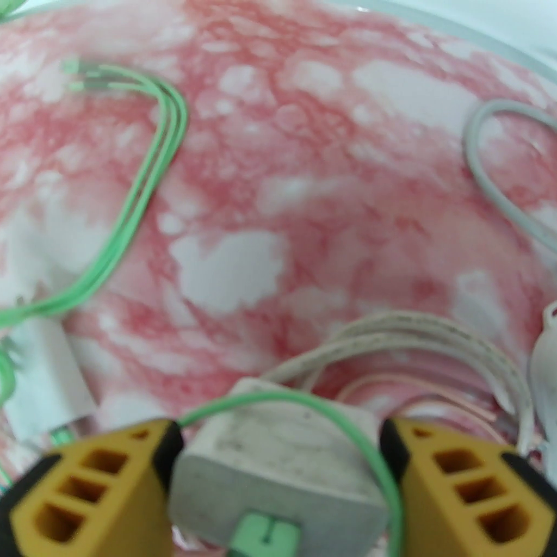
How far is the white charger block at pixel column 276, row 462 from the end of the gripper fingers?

15 mm

